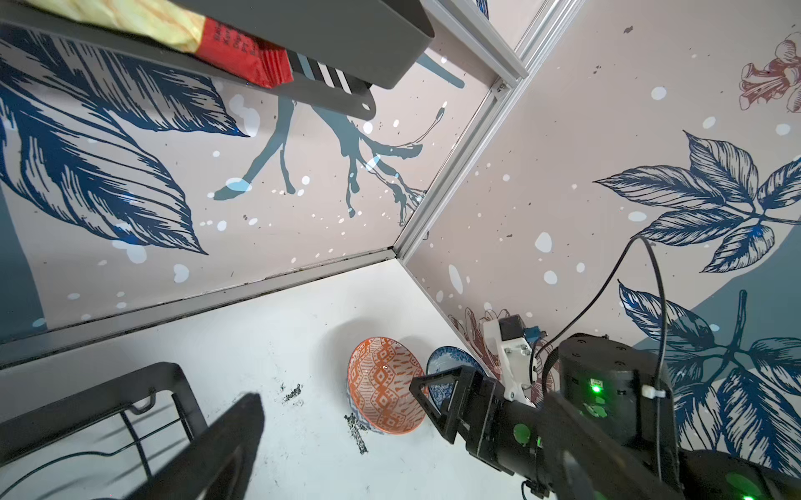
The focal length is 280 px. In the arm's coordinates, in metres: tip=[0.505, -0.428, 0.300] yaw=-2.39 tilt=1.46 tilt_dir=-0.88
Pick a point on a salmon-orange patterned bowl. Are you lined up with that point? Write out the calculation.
Salmon-orange patterned bowl: at (382, 367)
Spot straight below the gripper: below the picture
Error right in the picture ≈ 0.113 m
Error up in the picture ≈ 0.202 m
Picture right, in the arm's axes = (cos(yaw), sin(yaw)) = (cos(-2.39), sin(-2.39)) = (-0.731, -0.683)
Picture up, in the arm's axes = (-sin(yaw), cos(yaw)) = (0.683, -0.731)
Move = error right × picture right + error up × picture up = 0.113 × (-0.731, -0.683) + 0.202 × (0.683, -0.731) = (0.055, -0.225) m
Goal = tip + move = (0.505, -0.428) + (0.055, -0.225) = (0.560, -0.653) m
Distance to move = √(0.055² + (-0.225)²) = 0.232 m
Lined up (within 0.02 m)? 0.232 ≥ 0.02, so no
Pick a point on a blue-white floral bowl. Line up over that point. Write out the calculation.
Blue-white floral bowl: at (449, 356)
Spot straight below the gripper: below the picture
Error right in the picture ≈ 0.213 m
Error up in the picture ≈ 0.228 m
Picture right, in the arm's axes = (cos(yaw), sin(yaw)) = (cos(-2.39), sin(-2.39)) = (-0.731, -0.683)
Picture up, in the arm's axes = (-sin(yaw), cos(yaw)) = (0.683, -0.731)
Move = error right × picture right + error up × picture up = 0.213 × (-0.731, -0.683) + 0.228 × (0.683, -0.731) = (0.000, -0.312) m
Goal = tip + move = (0.505, -0.428) + (0.000, -0.312) = (0.505, -0.740) m
Distance to move = √(0.000² + (-0.312)²) = 0.312 m
Lined up before the move (within 0.02 m)? 0.312 ≥ 0.02, so no
